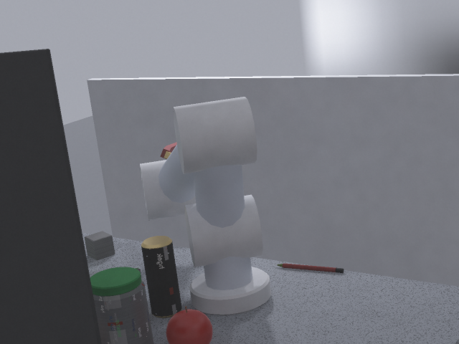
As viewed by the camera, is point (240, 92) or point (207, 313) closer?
point (207, 313)

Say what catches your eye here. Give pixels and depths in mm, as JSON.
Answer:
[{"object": "pen", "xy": [311, 268], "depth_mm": 1506}, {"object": "jar", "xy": [121, 307], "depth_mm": 1214}]

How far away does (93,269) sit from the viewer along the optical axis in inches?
64.84

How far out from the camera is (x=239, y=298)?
1356 millimetres

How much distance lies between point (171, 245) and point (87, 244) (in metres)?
0.41

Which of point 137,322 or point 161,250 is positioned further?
point 161,250

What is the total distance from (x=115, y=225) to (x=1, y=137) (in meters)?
1.50

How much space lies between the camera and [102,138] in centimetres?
227.0

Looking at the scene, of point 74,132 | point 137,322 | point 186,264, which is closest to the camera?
point 137,322

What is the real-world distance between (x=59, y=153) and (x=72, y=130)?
20.777 ft

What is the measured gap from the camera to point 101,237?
170.0cm

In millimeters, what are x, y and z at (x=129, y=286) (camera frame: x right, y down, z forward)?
(-151, 172, 1218)

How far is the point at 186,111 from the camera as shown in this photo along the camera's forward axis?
1.26 meters

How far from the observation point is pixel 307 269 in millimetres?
1511

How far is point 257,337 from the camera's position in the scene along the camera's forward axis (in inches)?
50.29

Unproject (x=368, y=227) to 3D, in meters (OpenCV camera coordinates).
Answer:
(0.320, 0.128, 1.855)

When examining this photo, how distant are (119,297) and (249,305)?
253 mm

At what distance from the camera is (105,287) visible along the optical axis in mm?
1210
